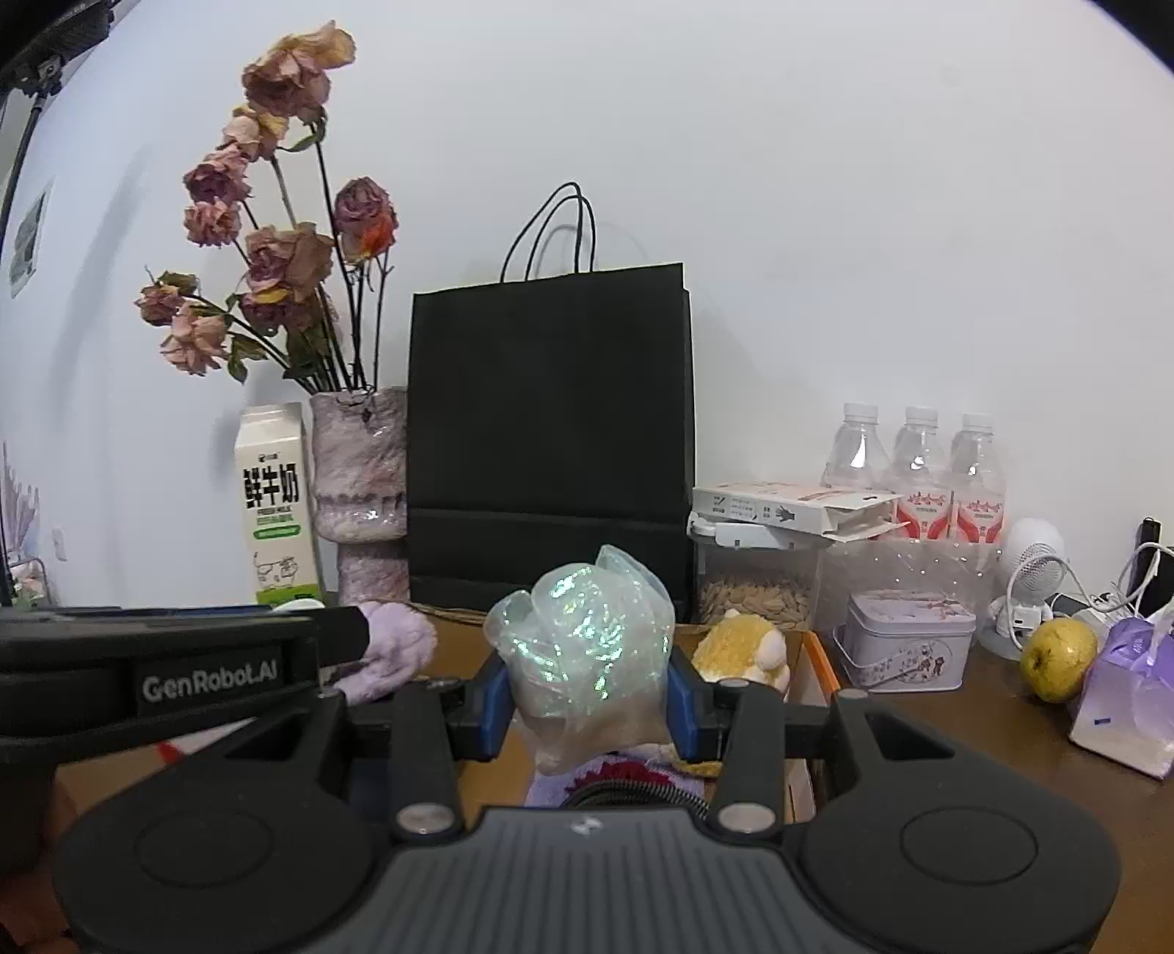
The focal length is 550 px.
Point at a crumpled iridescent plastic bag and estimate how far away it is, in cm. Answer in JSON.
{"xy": [588, 646], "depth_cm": 12.7}
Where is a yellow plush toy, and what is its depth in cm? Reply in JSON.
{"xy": [742, 646], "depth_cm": 30.0}
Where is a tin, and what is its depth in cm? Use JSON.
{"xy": [907, 643], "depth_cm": 36.6}
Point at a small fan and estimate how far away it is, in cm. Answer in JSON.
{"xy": [1032, 573], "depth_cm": 38.1}
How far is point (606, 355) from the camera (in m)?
0.408
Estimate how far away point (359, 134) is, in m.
0.529
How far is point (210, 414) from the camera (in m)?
0.683
